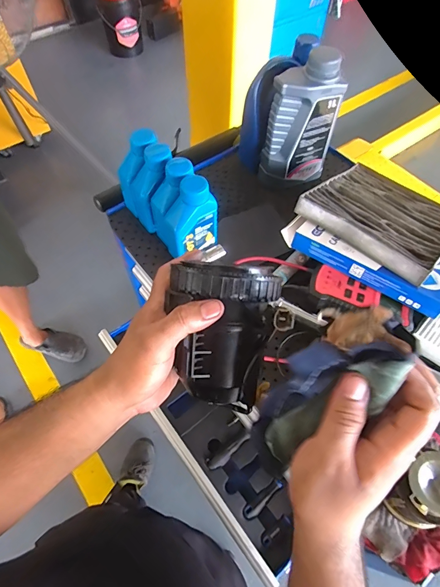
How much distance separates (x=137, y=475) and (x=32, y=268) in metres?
0.766

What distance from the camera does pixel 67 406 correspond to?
0.934 feet

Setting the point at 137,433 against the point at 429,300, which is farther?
the point at 137,433

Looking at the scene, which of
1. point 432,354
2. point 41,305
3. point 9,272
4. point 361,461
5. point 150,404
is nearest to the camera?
point 361,461

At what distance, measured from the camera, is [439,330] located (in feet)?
1.649

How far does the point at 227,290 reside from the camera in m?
0.280

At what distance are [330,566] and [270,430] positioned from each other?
9.5 cm

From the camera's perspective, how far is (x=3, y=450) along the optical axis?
0.278 meters

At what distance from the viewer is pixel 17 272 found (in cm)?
113.4

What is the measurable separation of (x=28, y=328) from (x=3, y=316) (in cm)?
11.4

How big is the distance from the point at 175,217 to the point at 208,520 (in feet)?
3.700

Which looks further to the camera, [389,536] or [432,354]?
[432,354]

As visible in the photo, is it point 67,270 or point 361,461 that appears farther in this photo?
point 67,270

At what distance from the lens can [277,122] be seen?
59.9cm

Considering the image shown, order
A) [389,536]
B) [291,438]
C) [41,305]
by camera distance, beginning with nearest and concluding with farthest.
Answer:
1. [291,438]
2. [389,536]
3. [41,305]

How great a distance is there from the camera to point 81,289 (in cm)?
191.6

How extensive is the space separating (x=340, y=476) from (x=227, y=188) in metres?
0.582

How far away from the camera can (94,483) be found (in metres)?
1.252

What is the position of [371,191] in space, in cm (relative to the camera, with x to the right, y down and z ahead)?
(25.7, -17.2, 60.7)

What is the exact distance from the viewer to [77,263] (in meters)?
1.946

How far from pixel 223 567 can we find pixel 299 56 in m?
0.809

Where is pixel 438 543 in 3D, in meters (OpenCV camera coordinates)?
(0.239, 0.273, 0.391)

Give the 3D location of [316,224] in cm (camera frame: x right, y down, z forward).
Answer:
(15.2, -10.8, 56.5)
